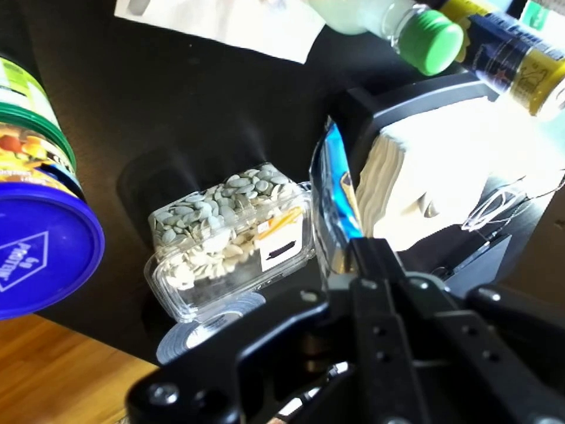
How far from the camera would you say the point at 273,235 is?

about 45.8 cm

What's the distance to the napkin tray @ 422,100 from the camera position?

about 46.9 cm

Let me know the depth of the seed box @ 229,229.

about 41.8 cm

What's the range from the camera to the point at 6,93?

about 24.0 cm

Determine whether the point at 235,80 is positioned farther from the camera than the point at 512,387. (yes/no)

yes

